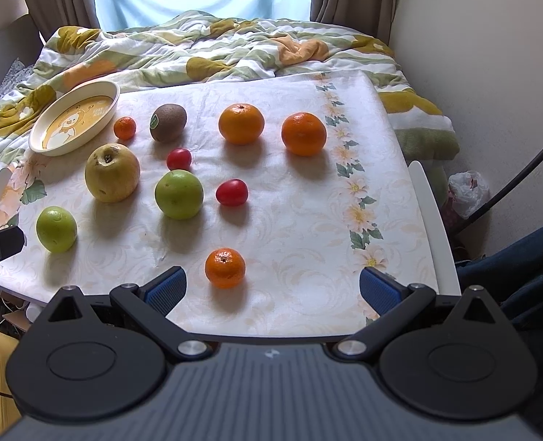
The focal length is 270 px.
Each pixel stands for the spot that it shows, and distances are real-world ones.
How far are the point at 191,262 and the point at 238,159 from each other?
143mm

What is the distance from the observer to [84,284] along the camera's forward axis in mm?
236

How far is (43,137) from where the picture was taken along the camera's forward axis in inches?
13.73

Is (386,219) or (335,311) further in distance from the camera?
(386,219)

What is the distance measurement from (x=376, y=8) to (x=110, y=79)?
1.307m

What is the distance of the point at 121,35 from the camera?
82.4cm

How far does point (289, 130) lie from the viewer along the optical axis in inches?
12.36

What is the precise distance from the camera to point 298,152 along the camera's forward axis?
323 mm

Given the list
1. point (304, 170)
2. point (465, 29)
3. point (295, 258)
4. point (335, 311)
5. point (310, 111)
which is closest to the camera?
point (335, 311)

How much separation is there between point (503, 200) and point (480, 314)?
0.750 metres

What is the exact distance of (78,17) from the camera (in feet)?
2.956

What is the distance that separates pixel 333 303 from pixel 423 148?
47.2 centimetres

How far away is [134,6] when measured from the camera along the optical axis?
106.9cm

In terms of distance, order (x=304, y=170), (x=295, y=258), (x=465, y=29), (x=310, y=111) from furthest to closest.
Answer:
(x=465, y=29) > (x=310, y=111) > (x=304, y=170) > (x=295, y=258)

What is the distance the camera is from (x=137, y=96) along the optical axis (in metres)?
0.413

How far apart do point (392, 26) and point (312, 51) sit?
64.3 cm

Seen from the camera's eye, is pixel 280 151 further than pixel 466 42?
No

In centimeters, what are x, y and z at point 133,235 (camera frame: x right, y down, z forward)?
(-15.0, 1.8, 27.0)

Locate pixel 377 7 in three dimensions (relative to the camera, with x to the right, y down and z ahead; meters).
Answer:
(0.559, -1.103, 1.012)

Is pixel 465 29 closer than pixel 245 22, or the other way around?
pixel 465 29

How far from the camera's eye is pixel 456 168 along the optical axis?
766mm

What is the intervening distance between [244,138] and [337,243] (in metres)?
0.169

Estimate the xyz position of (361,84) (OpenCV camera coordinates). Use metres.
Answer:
(0.160, -0.237, 0.416)
